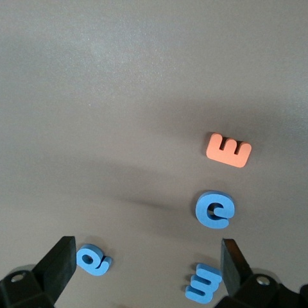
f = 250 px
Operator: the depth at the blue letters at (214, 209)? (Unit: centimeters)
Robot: 20.4 centimeters or so.
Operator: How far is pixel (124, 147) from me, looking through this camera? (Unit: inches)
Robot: The depth is 8.3 inches.
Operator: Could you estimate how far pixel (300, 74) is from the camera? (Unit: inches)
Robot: 6.9 inches.
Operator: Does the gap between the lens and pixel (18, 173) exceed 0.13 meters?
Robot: Yes.
